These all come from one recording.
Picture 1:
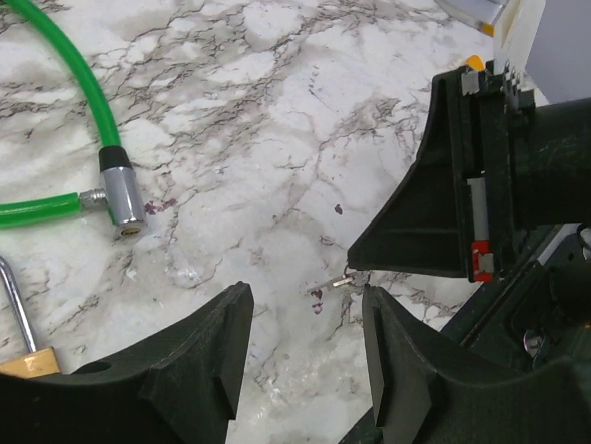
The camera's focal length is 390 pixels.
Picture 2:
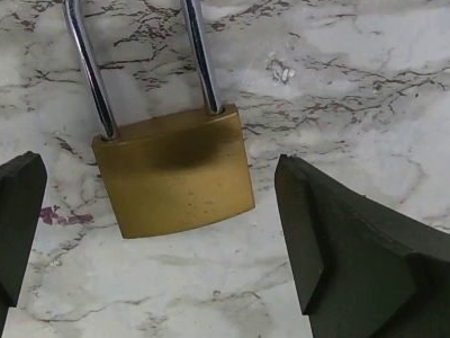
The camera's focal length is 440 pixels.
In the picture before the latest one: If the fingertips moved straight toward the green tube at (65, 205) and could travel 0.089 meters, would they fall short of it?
yes
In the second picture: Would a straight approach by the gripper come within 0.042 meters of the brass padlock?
yes
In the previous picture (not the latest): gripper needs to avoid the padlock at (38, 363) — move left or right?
right
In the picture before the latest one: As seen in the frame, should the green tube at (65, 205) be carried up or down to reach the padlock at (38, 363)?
down
